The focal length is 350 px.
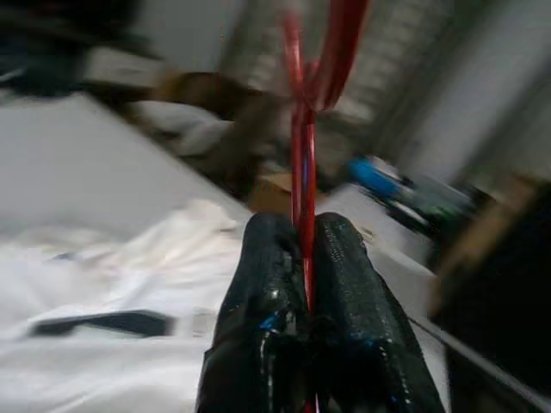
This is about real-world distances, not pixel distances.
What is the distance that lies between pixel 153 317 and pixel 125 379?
0.07 meters

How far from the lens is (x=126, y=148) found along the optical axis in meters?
0.84

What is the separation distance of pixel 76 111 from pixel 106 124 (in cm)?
7.9

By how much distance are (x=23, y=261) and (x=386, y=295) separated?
358 mm

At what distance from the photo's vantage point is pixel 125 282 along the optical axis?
1.235 ft

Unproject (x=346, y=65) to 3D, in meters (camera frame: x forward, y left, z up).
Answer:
(0.064, -0.013, 0.025)

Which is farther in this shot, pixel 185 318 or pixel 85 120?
pixel 85 120

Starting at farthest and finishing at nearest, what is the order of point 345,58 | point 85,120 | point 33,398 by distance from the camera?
point 85,120 → point 33,398 → point 345,58

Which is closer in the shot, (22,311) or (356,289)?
(356,289)

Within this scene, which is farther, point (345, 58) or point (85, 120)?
point (85, 120)

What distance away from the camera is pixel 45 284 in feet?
1.01

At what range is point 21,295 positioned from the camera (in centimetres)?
28.5

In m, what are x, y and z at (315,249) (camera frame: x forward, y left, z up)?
(0.078, -0.009, -0.011)

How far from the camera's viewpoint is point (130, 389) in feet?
0.92

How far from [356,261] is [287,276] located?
0.050 ft

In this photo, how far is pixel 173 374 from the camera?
1.053ft

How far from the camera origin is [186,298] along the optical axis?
41.1cm

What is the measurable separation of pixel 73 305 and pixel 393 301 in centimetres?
32.7

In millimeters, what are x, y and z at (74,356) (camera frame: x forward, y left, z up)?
(268, 156, -119)

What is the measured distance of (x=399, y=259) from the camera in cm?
94.5

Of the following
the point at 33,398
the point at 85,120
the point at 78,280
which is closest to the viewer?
the point at 33,398

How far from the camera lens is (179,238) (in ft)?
1.74
